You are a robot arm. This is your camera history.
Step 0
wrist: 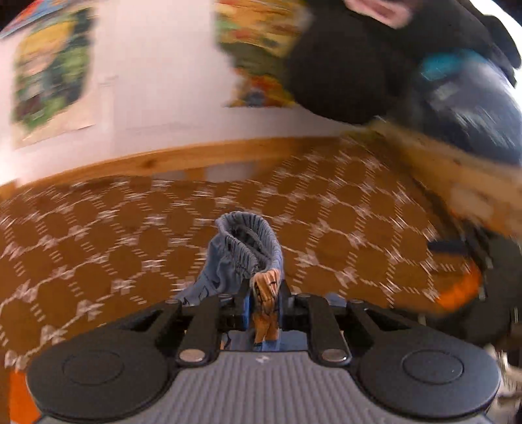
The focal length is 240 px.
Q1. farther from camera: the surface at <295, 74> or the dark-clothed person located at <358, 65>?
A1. The surface at <295, 74>.

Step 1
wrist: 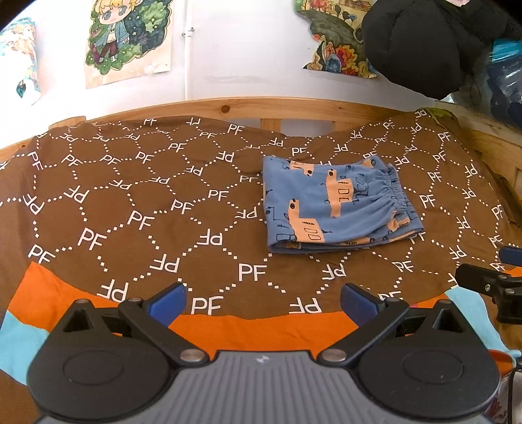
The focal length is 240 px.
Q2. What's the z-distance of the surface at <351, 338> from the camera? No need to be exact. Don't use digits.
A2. Three inches.

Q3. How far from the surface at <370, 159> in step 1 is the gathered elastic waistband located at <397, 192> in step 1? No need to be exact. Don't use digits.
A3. Four inches.

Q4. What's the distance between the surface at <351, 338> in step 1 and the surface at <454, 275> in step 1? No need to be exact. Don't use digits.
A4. Ten inches.

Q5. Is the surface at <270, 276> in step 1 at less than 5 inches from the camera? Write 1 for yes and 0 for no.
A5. 0

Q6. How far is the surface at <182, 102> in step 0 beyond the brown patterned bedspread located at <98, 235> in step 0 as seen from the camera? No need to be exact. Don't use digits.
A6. Six inches.

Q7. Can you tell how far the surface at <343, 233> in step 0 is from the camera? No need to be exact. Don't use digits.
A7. Sixteen inches.

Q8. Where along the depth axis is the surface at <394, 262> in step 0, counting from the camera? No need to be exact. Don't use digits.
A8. Fifteen inches.

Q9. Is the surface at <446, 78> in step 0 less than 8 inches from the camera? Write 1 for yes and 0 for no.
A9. 0

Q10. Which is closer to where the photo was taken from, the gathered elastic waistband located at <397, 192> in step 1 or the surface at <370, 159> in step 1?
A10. The gathered elastic waistband located at <397, 192> in step 1.

